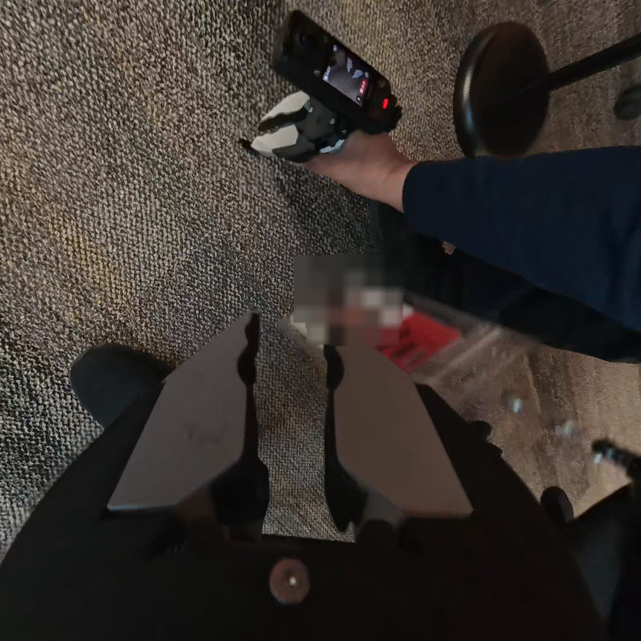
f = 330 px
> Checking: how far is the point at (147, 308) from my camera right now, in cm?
45.4
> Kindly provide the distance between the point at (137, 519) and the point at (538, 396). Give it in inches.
47.2
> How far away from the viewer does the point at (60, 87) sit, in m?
0.379
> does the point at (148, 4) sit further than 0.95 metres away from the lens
nope
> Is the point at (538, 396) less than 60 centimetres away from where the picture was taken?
nope
